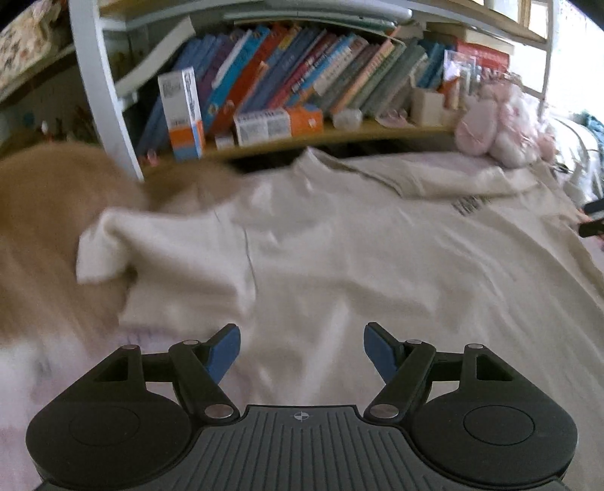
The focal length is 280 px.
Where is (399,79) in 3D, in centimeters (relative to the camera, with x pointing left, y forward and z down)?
(-19.4, 45.4, -36.2)

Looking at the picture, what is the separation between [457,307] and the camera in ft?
0.797

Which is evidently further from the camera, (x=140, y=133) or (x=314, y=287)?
(x=140, y=133)

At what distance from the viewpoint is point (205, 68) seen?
375 millimetres

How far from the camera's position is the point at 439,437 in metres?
0.047

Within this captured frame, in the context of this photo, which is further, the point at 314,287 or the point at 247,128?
the point at 247,128

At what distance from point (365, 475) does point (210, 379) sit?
51mm

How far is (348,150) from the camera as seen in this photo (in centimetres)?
49.0

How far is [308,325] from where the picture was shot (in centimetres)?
24.2

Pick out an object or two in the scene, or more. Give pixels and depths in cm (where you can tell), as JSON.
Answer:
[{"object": "plush toy", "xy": [502, 132], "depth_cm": 41.7}, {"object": "bed", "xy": [22, 381]}, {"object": "shelf", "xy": [339, 132], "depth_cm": 45.7}, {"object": "shirt", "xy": [339, 257], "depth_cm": 29.8}]

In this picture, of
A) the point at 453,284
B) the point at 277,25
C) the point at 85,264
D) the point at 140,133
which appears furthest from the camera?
the point at 140,133

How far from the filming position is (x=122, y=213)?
0.233 m

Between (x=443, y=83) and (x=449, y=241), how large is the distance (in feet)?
1.334

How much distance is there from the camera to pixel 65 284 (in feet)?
0.645

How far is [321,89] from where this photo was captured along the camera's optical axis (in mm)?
460

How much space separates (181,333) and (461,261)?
30.3 centimetres

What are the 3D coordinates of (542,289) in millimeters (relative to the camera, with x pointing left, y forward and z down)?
(-286, 244, 35)

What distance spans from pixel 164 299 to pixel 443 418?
266 millimetres
